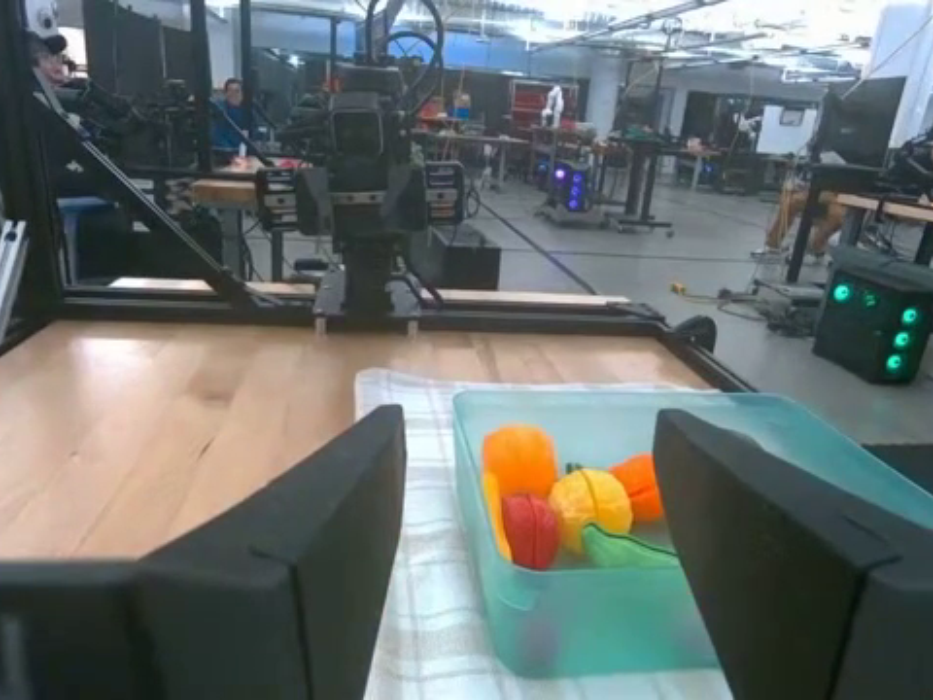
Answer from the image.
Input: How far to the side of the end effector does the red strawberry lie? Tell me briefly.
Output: Best guess: 2.5 cm right.
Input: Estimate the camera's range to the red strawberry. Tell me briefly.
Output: Its depth is about 35.1 cm.
